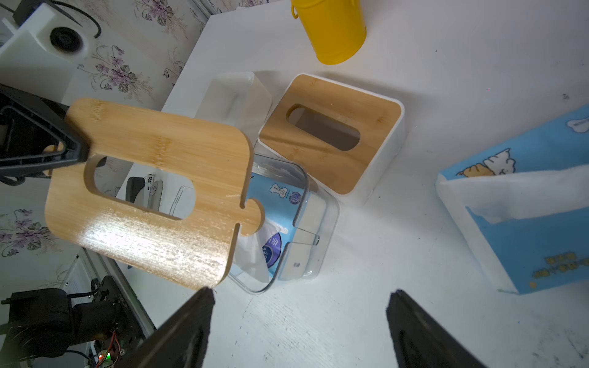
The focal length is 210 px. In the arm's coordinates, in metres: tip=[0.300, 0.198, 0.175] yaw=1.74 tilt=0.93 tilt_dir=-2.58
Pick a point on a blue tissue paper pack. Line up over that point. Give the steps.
Blue tissue paper pack: pixel (280, 203)
Going straight down, the gripper lands at: (364, 282)
Offset right in the picture ~ -0.075 m
Offset up in the picture ~ 0.080 m
Picture right, in the arm's axes = (cos(yaw), sin(yaw)) = (cos(1.74), sin(1.74)) = (-0.168, 0.986)
Picture up, in the arm's axes = (-sin(yaw), cos(yaw)) = (-0.986, -0.168)
Move = offset right * picture right + offset up * picture up = -0.075 * (-0.168, 0.986) + 0.080 * (-0.986, -0.168) = (-0.066, -0.087) m
Target = tip + move = (0.300, 0.198) + (-0.066, -0.087) = (0.234, 0.111) m
Length of the move = sqrt((-0.066)**2 + (-0.087)**2) = 0.109 m
Already lined up (within 0.02 m)? 0.109 >= 0.02, so no
